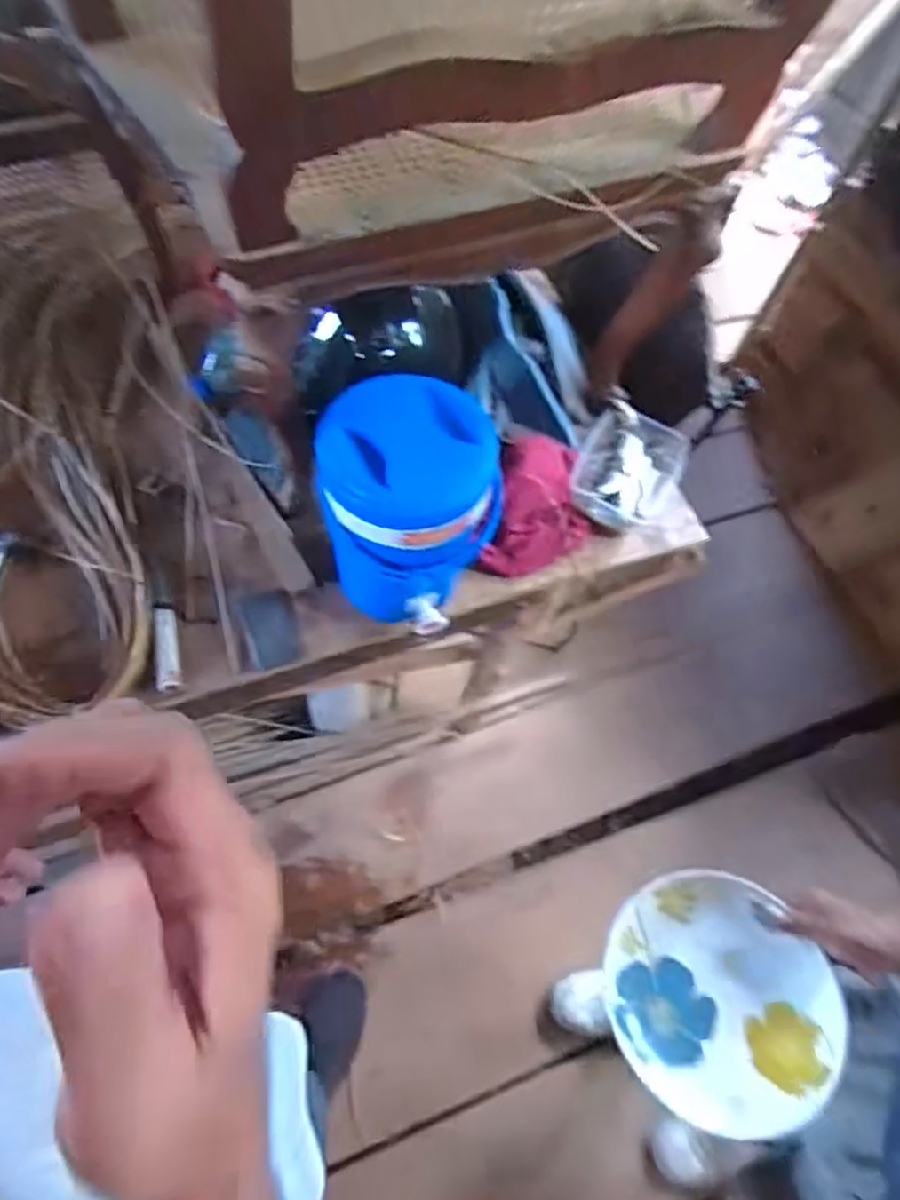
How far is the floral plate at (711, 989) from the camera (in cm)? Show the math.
Edges: (727, 873), (729, 1141)
Physical span ≈ 25.5 cm
Span in the image = √((729 - 727)² + (1141 - 873)²) = 268 px
Focal length ≈ 700 px
Depth = focal length × physical span / span in the image = 700 × 25.5 / 268 = 66.6 cm
